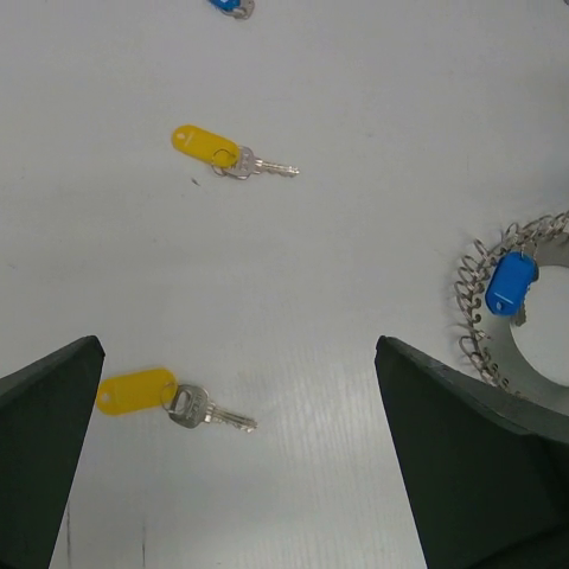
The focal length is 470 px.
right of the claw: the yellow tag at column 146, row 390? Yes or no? No.
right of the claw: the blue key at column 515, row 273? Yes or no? Yes.
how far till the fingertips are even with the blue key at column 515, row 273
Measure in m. 0.130 m.
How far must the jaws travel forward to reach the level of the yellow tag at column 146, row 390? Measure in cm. 4.8 cm.
